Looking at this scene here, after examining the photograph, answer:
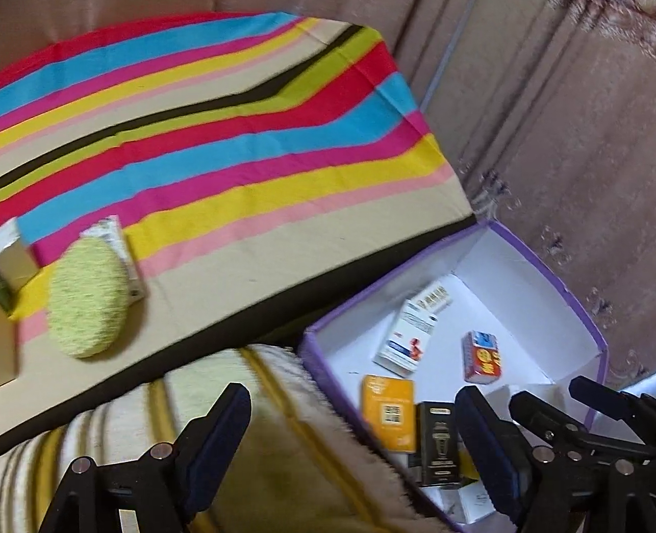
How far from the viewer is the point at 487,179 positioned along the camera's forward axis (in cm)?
91.8

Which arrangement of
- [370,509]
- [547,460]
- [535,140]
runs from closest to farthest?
[547,460]
[370,509]
[535,140]

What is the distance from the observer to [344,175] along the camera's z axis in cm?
34.9

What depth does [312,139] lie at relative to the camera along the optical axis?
392 mm

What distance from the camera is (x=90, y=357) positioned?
6.36 inches

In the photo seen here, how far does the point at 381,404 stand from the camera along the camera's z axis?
26.7cm

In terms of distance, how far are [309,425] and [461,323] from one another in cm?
29.9

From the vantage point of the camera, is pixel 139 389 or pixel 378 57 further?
pixel 378 57

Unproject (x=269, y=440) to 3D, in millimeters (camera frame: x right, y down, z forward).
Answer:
(-28, 79, 127)

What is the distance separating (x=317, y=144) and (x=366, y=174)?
0.260 feet

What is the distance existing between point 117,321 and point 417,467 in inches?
10.46

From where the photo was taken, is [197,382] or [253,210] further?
[253,210]

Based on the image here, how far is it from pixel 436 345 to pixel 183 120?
45.3 cm

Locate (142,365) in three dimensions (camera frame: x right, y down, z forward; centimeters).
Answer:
(-12.2, 6.0, 17.1)

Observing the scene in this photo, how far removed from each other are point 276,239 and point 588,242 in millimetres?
907

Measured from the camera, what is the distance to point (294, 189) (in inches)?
12.22

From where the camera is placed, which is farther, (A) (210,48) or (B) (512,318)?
(A) (210,48)

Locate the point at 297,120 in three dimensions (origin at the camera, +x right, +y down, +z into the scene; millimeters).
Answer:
(-47, -214, 425)

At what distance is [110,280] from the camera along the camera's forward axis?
0.512 ft

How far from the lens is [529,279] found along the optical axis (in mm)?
350

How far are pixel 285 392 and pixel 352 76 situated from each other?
445mm

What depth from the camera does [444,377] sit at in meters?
0.327

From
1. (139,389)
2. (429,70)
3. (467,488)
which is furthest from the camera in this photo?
(429,70)
